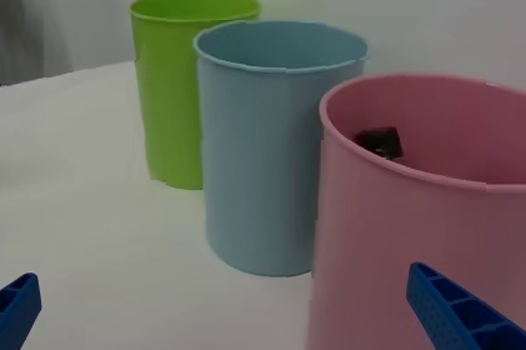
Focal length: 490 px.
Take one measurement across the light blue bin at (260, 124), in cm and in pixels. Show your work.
Real size: about 26.7 cm
Edge pixels: (281, 21), (281, 275)
Size in pixels = 275 - 21 = 254 px
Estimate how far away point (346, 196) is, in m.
0.299
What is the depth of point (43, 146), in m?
0.739
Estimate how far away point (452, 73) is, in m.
0.470
